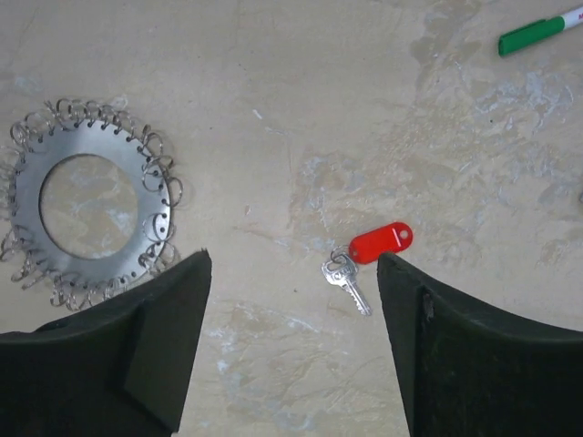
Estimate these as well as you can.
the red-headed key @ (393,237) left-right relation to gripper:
right
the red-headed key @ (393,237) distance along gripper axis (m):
0.077
